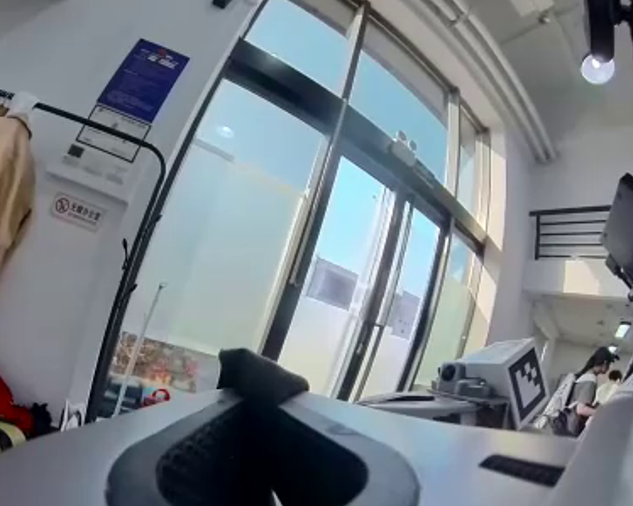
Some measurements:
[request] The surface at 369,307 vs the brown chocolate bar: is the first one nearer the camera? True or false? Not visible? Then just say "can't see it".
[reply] can't see it
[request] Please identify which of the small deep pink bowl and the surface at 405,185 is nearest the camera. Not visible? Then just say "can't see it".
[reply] can't see it
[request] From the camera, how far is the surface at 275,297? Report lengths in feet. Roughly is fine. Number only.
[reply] 6
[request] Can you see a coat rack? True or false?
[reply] true
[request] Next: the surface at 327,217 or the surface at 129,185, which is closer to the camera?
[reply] surface at 129,185
